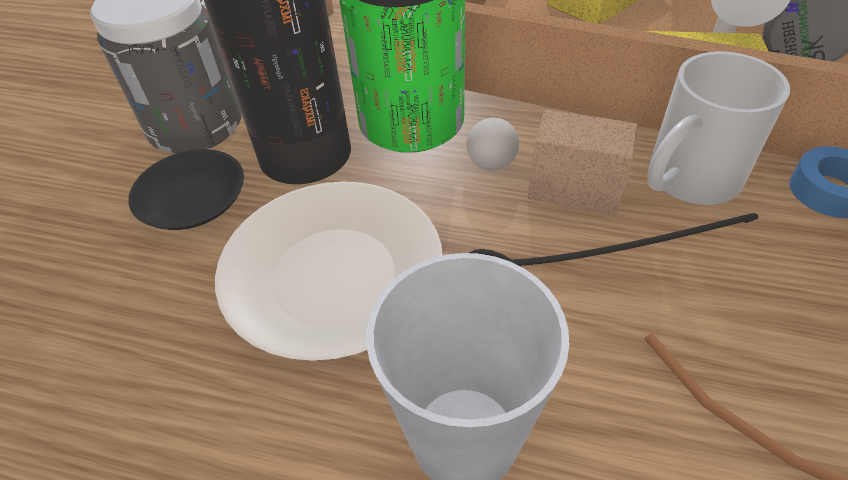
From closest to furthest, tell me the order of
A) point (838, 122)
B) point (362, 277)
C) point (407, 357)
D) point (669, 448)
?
point (407, 357), point (669, 448), point (362, 277), point (838, 122)

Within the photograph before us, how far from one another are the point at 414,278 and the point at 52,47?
557 mm

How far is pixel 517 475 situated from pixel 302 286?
7.05 inches

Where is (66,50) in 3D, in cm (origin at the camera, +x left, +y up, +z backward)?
(36.5, 19.4, -61.3)

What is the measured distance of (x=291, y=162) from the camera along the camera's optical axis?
449 millimetres

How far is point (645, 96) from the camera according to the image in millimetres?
473

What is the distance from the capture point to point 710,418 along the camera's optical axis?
32.9 centimetres

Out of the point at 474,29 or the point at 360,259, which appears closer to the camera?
the point at 360,259

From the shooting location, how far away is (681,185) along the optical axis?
1.408ft

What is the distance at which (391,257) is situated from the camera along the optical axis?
409mm

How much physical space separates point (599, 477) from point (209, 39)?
1.303 feet

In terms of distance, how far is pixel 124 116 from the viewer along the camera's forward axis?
1.753 feet

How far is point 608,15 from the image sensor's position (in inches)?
23.37

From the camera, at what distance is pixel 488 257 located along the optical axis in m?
0.272

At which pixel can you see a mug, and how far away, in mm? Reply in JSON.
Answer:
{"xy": [715, 128], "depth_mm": 386}

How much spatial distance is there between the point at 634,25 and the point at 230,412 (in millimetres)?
509

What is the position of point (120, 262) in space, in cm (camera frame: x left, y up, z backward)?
(21.4, -1.6, -42.2)

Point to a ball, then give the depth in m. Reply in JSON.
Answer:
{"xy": [492, 144], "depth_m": 0.437}

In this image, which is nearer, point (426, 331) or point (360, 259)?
point (426, 331)
